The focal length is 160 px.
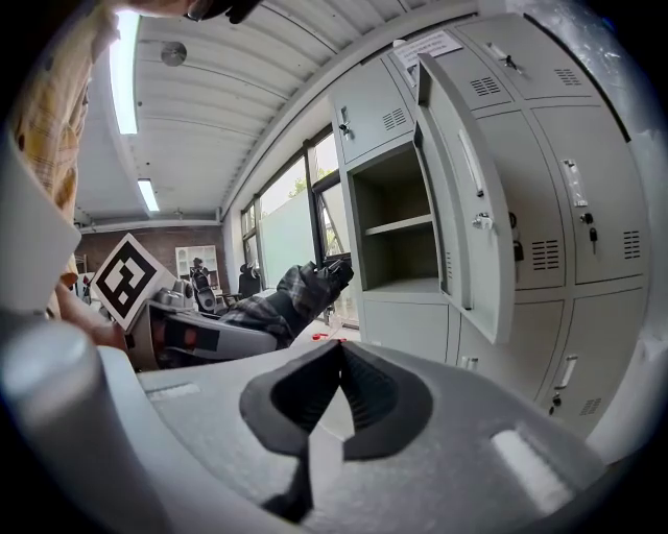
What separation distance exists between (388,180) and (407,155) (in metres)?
0.217

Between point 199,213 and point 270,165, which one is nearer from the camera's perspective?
point 270,165

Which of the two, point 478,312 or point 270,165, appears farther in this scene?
point 270,165

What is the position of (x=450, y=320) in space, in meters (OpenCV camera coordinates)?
(0.296, 0.148, 0.343)

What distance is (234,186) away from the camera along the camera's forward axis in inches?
104.23

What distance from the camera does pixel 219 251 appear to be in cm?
377.6

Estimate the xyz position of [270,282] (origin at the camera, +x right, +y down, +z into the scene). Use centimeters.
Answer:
(-121.4, 34.7, 280.7)

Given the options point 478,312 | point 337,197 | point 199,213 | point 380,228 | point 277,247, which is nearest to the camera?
point 478,312

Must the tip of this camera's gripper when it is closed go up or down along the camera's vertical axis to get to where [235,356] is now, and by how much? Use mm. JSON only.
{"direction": "down", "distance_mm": 32}

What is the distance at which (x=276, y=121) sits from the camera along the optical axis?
4.762 feet

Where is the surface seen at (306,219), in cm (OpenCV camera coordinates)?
(-37.5, -55.9, 193.9)

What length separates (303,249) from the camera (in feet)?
6.683

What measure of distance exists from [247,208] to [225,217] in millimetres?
852

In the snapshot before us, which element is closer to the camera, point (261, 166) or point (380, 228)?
point (380, 228)

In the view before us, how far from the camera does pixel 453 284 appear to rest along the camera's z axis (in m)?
0.264

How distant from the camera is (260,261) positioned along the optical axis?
292.2 centimetres

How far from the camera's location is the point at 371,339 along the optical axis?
512mm

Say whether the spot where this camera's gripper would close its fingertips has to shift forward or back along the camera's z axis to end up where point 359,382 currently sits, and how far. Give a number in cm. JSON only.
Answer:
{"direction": "back", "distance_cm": 2.8}

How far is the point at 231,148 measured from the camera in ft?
5.958

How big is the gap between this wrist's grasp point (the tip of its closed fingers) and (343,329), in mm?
1479

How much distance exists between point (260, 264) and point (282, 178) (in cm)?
164.5

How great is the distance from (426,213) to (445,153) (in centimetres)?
55.2

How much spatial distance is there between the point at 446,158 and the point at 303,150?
2.047 meters

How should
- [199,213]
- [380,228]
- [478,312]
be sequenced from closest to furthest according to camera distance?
[478,312], [380,228], [199,213]

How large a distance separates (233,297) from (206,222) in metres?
2.761

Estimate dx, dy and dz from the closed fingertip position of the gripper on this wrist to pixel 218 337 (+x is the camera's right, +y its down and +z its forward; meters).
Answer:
(-0.095, 0.011, 0.005)

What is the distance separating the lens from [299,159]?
6.324 ft
